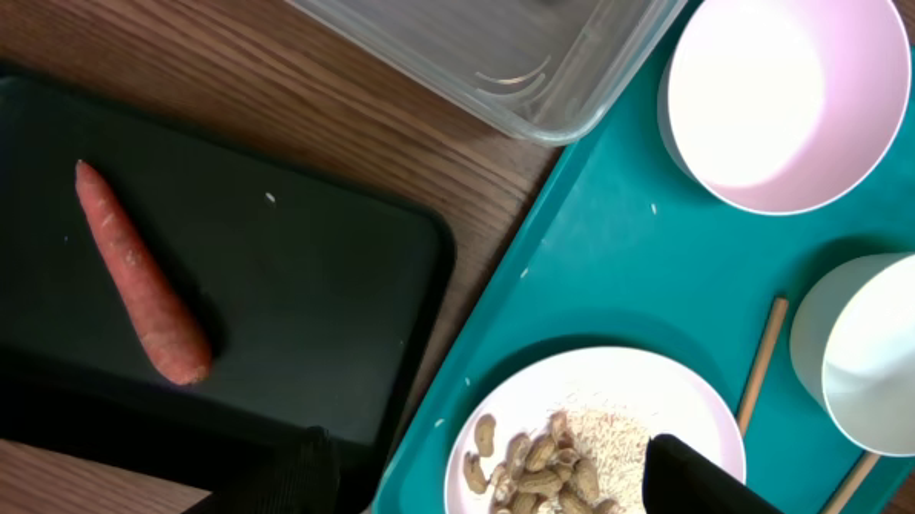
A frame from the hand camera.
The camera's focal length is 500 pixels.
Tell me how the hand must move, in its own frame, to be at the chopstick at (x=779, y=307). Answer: 175 mm to the right, 77 mm down, 193 mm forward
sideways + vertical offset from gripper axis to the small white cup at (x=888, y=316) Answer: 249 mm to the right, 86 mm down
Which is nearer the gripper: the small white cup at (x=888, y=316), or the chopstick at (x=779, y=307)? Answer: chopstick
